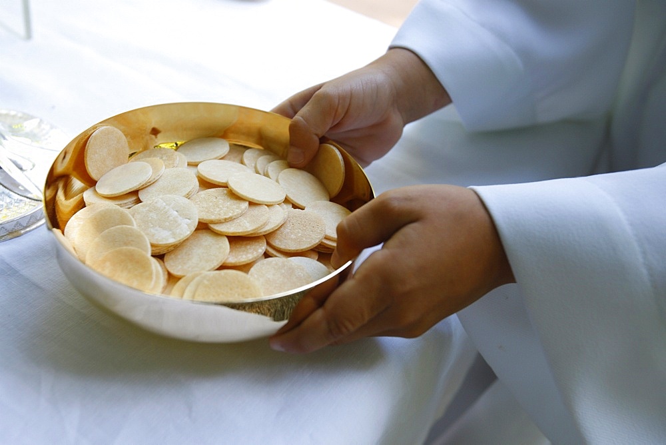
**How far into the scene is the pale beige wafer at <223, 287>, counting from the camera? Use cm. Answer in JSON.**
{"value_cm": 36.1}

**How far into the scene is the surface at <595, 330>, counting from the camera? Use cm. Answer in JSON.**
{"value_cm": 37.9}

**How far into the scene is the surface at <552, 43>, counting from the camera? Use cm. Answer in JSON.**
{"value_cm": 52.4}

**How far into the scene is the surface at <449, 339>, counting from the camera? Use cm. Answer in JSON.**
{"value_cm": 41.8}

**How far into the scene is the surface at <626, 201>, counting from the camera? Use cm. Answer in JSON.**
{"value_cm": 38.5}

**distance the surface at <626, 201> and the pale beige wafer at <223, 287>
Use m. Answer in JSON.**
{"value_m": 0.186}

